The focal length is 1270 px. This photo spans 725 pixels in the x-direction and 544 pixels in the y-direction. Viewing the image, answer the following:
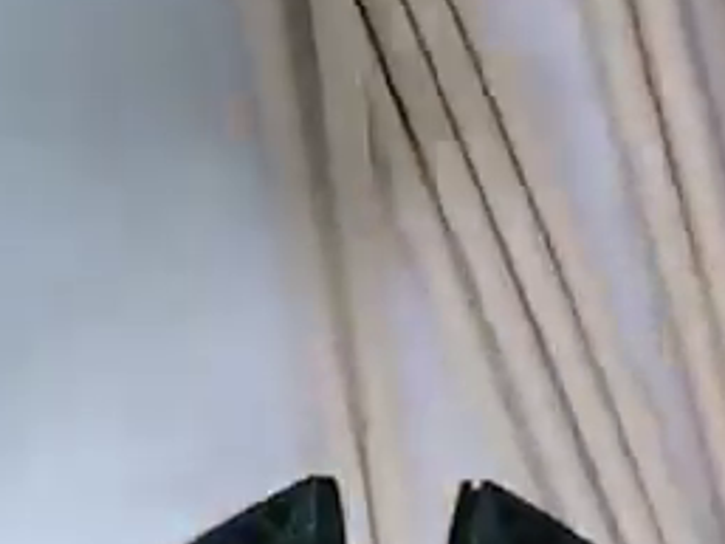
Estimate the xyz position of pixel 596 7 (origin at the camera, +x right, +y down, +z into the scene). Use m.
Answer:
(0.037, -0.042, 0.202)

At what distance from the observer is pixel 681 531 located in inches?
7.89

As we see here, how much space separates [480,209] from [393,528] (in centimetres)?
5.1

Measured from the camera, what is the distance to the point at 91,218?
0.610ft

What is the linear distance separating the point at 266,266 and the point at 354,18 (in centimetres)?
4.0

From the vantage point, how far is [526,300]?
0.649ft

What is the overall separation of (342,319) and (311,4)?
0.048m

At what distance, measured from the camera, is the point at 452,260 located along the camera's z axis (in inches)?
7.71

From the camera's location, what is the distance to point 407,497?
0.192 metres

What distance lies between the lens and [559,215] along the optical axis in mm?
199

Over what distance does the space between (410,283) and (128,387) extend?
0.147 ft

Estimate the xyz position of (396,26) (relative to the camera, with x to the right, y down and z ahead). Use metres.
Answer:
(0.005, -0.037, 0.195)

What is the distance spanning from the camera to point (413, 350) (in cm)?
19.4

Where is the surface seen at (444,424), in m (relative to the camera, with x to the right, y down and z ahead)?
(0.013, 0.023, 0.194)

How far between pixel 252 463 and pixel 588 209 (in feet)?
0.215

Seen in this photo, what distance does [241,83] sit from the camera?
191mm

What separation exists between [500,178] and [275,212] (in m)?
0.036

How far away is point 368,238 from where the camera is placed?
193 millimetres
